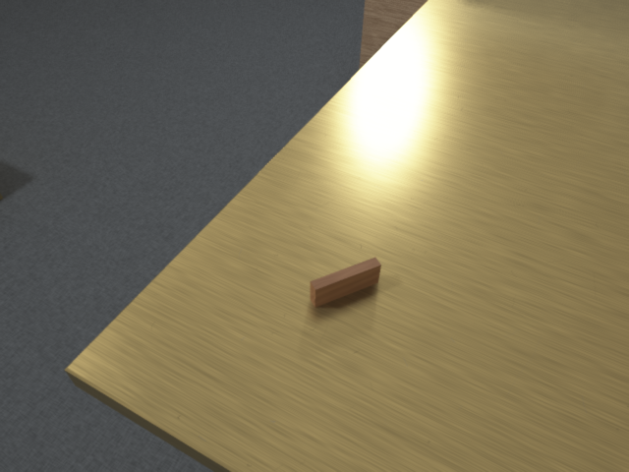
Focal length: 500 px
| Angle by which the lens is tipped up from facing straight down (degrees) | 44° |
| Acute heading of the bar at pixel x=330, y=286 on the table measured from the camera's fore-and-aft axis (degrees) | 63° |
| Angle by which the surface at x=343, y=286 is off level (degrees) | 90° |
